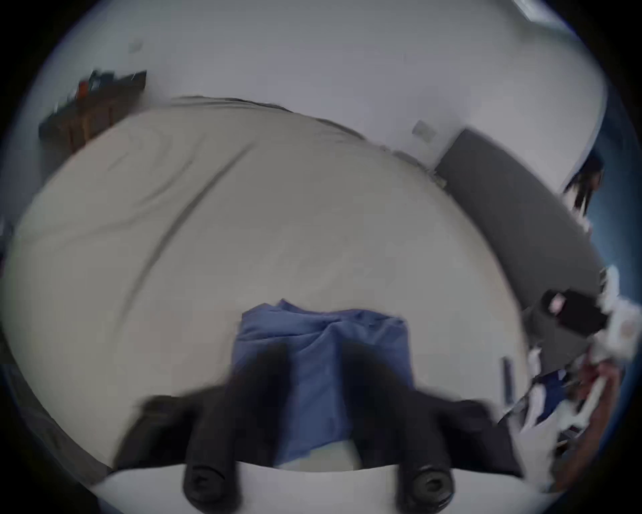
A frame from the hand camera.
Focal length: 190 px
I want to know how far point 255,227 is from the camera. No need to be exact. 311 mm
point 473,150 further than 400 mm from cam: Yes
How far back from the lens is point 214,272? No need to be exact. 240 mm
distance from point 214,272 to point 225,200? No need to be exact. 158 mm
